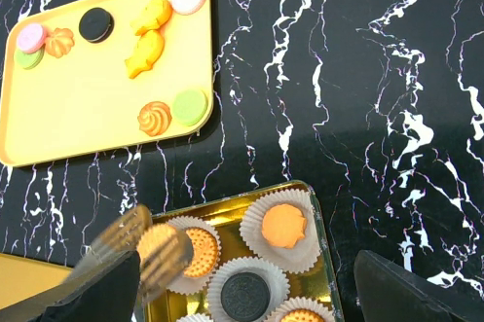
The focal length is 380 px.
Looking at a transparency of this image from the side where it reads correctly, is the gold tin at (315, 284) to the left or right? Right.
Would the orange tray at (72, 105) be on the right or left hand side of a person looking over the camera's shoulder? Left.
